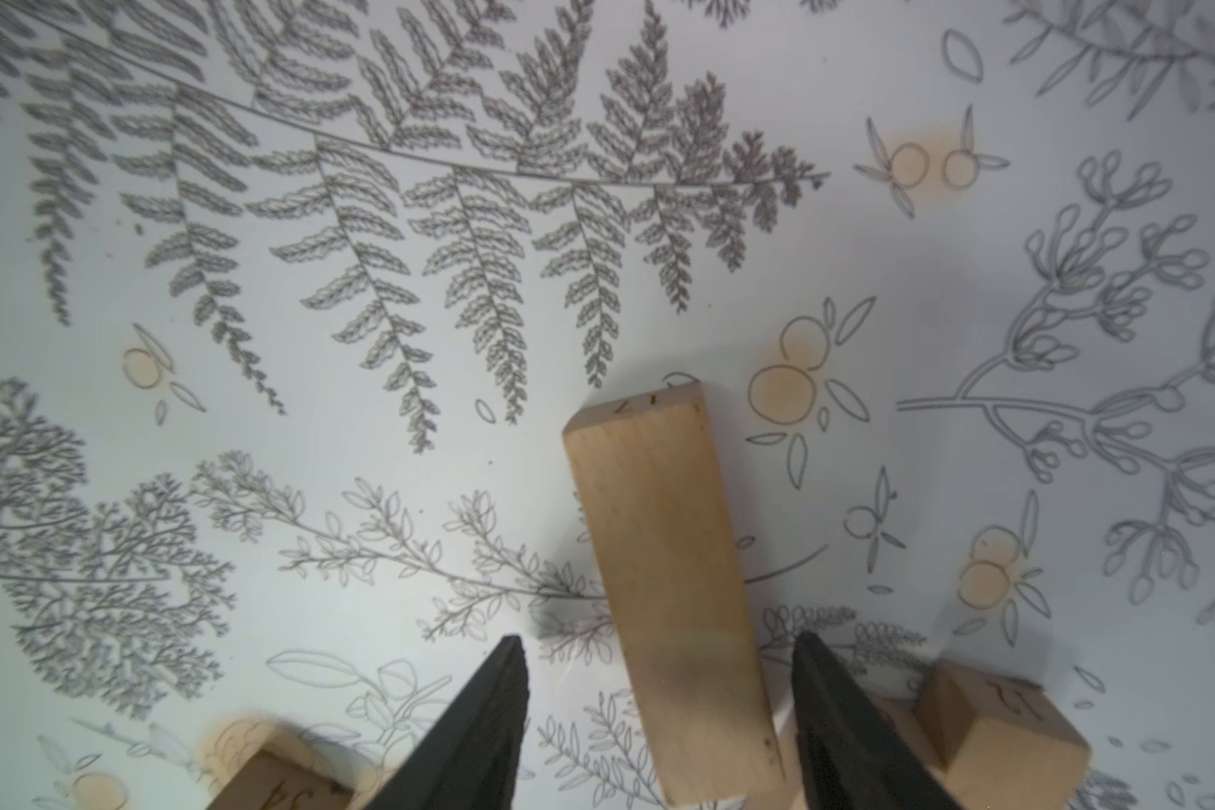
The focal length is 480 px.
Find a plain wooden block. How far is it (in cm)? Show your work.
Location: (639, 443)
Endpoints: (612, 614), (743, 583)
Apparent size = sqrt((743 - 612)^2 + (614 - 583)^2) = 135 px
True size ≈ 2.5 cm
Depth = focal length * true size / apparent size = 480 * 2.5 / 135 = 8.9 cm
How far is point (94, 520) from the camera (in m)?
0.103
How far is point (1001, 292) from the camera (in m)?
0.091
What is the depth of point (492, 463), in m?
0.099
